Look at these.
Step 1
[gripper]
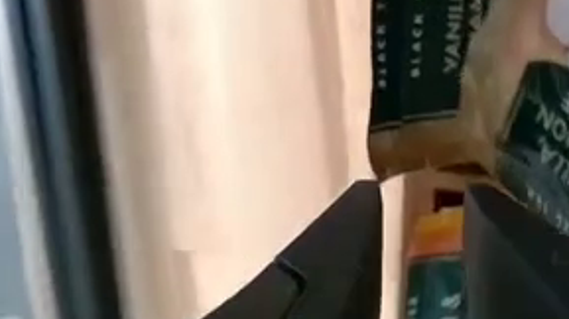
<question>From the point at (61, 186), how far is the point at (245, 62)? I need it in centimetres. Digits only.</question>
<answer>8.5</answer>
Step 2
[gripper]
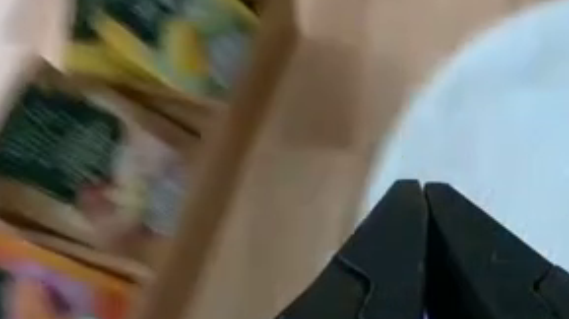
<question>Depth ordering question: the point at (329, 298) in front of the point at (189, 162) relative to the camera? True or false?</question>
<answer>true</answer>
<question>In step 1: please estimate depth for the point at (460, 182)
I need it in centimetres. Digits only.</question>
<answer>15.0</answer>
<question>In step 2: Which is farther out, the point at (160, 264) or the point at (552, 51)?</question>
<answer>point at (552, 51)</answer>
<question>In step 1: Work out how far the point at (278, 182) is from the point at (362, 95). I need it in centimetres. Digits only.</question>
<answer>4.5</answer>
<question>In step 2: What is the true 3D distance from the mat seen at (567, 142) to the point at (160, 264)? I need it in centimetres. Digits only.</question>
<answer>20.8</answer>
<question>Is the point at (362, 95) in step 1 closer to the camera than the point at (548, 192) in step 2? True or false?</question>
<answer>true</answer>
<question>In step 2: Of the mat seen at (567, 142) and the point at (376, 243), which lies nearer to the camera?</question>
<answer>point at (376, 243)</answer>
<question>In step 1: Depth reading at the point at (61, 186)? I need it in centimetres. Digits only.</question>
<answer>25.1</answer>
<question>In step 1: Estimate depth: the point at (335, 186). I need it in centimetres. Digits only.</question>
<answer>22.2</answer>
